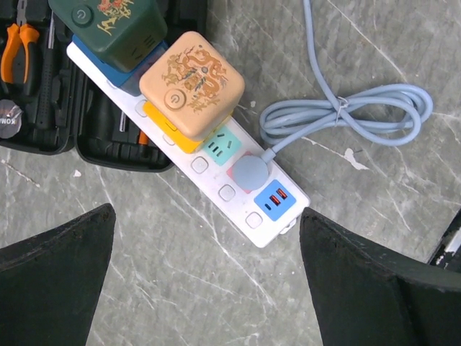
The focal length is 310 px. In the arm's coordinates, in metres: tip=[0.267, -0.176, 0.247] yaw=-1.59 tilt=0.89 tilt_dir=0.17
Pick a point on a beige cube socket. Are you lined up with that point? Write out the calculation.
Beige cube socket: at (191, 84)
Going straight down, the gripper lands at: (252, 189)
Gap right in the picture ≈ -0.026 m
Gap up in the picture ≈ 0.077 m
Picture right, in the arm's axes = (cos(yaw), sin(yaw)) = (cos(-1.59), sin(-1.59)) = (-0.019, -1.000)
Picture up, in the arm's axes = (-sin(yaw), cos(yaw)) = (1.000, -0.019)
Move = gap right * picture right + gap up * picture up = -0.026 * (-0.019, -1.000) + 0.077 * (1.000, -0.019) = (0.077, 0.025) m
Goal = tip + move = (0.267, -0.176) + (0.077, 0.025) = (0.344, -0.151) m
Length of the move = sqrt(0.077^2 + 0.025^2) = 0.081 m
Lined up (within 0.02 m)? 0.081 >= 0.02, so no
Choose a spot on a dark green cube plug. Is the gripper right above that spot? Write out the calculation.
Dark green cube plug: at (119, 27)
Going straight down, the gripper lands at: (252, 189)
Gap right in the picture ≈ -0.073 m
Gap up in the picture ≈ 0.114 m
Picture right, in the arm's axes = (cos(yaw), sin(yaw)) = (cos(-1.59), sin(-1.59)) = (-0.019, -1.000)
Picture up, in the arm's axes = (-sin(yaw), cos(yaw)) = (1.000, -0.019)
Move = gap right * picture right + gap up * picture up = -0.073 * (-0.019, -1.000) + 0.114 * (1.000, -0.019) = (0.115, 0.071) m
Goal = tip + move = (0.267, -0.176) + (0.115, 0.071) = (0.382, -0.105) m
Length of the move = sqrt(0.115^2 + 0.071^2) = 0.135 m
Lined up (within 0.02 m)? 0.135 >= 0.02, so no
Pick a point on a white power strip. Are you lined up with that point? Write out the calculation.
White power strip: at (263, 210)
Going straight down, the gripper lands at: (252, 189)
Gap right in the picture ≈ 0.009 m
Gap up in the picture ≈ -0.024 m
Picture right, in the arm's axes = (cos(yaw), sin(yaw)) = (cos(-1.59), sin(-1.59)) = (-0.019, -1.000)
Picture up, in the arm's axes = (-sin(yaw), cos(yaw)) = (1.000, -0.019)
Move = gap right * picture right + gap up * picture up = 0.009 * (-0.019, -1.000) + (-0.024) * (1.000, -0.019) = (-0.024, -0.009) m
Goal = tip + move = (0.267, -0.176) + (-0.024, -0.009) = (0.243, -0.185) m
Length of the move = sqrt((-0.024)^2 + (-0.009)^2) = 0.026 m
Lined up (within 0.02 m)? 0.026 >= 0.02, so no
